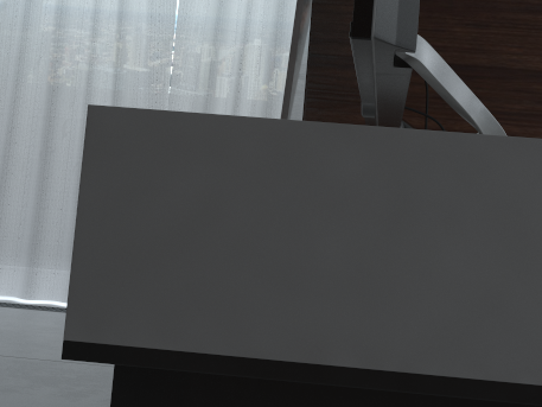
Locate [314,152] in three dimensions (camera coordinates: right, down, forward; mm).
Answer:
(35, -40, 826)

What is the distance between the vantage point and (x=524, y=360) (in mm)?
807

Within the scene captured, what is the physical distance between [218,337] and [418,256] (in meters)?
0.17

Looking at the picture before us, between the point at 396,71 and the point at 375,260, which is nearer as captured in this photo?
the point at 375,260

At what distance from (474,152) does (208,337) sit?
10.0 inches

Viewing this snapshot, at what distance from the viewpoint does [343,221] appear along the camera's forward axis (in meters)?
0.82

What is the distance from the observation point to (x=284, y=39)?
12.9ft

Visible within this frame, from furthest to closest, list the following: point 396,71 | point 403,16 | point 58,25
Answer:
1. point 58,25
2. point 396,71
3. point 403,16

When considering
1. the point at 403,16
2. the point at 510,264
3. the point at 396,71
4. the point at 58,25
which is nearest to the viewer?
the point at 510,264

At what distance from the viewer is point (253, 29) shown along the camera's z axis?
3975 mm

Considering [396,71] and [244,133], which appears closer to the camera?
[244,133]

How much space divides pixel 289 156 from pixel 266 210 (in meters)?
0.05

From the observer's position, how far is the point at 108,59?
4.06 m

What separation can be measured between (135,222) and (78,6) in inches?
133

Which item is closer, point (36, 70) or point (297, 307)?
point (297, 307)

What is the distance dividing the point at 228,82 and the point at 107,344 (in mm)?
3219

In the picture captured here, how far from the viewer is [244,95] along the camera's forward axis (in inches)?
157

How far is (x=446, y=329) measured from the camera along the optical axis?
32.1 inches

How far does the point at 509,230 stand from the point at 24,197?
11.4 ft

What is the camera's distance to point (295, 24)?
225 centimetres

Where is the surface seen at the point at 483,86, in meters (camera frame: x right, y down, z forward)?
(0.45, -0.25, 2.22)

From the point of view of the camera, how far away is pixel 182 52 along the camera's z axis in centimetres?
399

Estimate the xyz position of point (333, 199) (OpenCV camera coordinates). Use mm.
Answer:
(49, -3, 825)
